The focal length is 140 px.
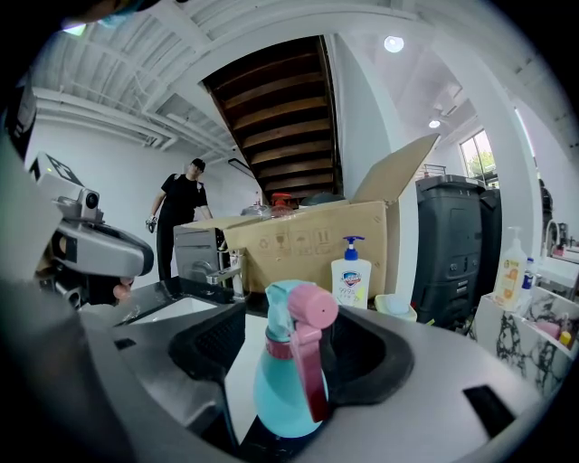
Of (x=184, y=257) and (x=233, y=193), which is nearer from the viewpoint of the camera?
(x=184, y=257)

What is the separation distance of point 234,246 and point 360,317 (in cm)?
46.0

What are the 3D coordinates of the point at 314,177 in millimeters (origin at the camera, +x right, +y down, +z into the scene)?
(390, -898, 2026)

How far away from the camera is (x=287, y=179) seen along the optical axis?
2.138 meters

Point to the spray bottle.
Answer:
(288, 381)

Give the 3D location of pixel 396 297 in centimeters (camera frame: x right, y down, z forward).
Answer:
(29.1, 16.9, 29.5)

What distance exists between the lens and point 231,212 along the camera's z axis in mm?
2950

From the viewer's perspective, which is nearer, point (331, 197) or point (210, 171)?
point (331, 197)

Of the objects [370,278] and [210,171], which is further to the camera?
[210,171]

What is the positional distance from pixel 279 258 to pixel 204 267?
661 millimetres

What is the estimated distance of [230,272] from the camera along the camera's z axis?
0.369m

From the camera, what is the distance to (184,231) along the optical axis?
2.751 ft

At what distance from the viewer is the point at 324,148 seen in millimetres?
1524

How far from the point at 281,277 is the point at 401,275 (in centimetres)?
51.3

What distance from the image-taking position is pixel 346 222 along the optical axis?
1.042ft

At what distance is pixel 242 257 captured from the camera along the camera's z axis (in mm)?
417

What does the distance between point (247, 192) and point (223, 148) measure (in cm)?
101.9

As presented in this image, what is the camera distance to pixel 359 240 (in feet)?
1.038
